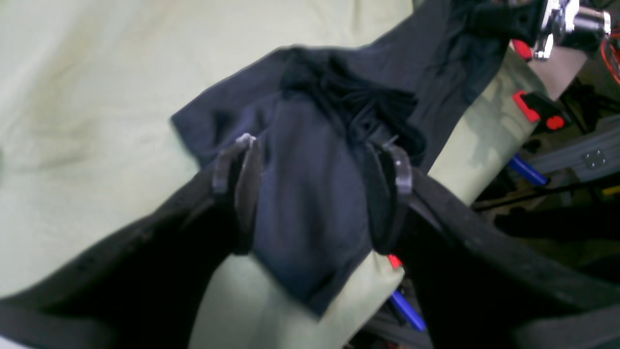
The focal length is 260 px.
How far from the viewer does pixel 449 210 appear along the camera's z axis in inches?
2.68

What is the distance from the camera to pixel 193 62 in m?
0.237

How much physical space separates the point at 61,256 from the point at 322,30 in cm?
31.6

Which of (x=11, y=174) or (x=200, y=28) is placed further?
(x=200, y=28)

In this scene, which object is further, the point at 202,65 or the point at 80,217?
the point at 202,65

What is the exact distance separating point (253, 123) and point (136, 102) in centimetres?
9.2

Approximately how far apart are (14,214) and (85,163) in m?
0.047

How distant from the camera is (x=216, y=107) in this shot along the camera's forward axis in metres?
0.225

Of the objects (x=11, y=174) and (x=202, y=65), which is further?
(x=202, y=65)

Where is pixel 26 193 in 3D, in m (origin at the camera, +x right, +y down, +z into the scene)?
(-0.184, 0.010, 0.164)

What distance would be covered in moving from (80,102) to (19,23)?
3.17 inches

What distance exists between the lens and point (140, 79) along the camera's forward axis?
0.214m

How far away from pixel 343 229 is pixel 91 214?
0.599ft

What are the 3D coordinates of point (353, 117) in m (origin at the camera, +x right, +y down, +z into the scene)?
(0.039, -0.062, 0.273)

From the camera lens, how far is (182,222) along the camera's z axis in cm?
6.8

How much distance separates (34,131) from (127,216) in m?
0.086

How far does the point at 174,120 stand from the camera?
209 mm

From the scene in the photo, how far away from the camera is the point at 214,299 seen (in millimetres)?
185

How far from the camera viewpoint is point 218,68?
24.4 centimetres

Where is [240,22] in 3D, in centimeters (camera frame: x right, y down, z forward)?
(-7.7, -16.0, 27.1)

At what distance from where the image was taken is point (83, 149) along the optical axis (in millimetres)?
183
